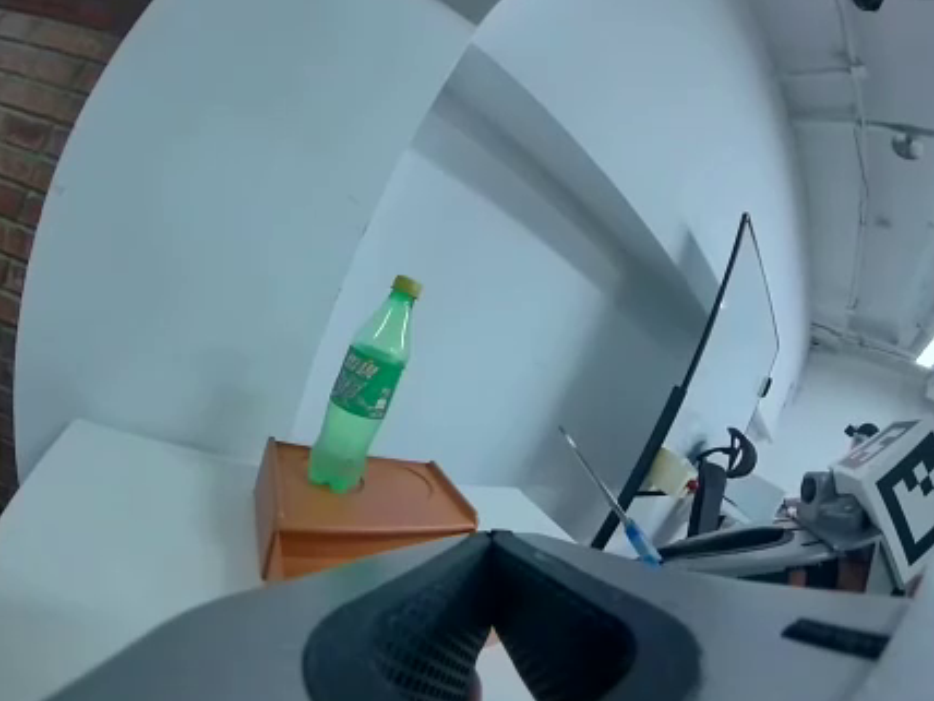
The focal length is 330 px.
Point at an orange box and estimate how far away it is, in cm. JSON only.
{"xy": [310, 529], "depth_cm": 26.3}
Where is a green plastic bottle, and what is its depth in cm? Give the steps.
Location: (378, 354)
Opposite edges: (339, 371), (394, 393)
Size in pixels = sqrt((394 - 339)^2 + (393 - 371)^2) = 59 px
Actual size: about 5.8 cm
Depth = focal length * actual size / size in pixels = 330 * 5.8 / 59 = 32.4 cm
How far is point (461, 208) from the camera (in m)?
0.64
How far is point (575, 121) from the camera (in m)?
0.53
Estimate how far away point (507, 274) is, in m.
0.75
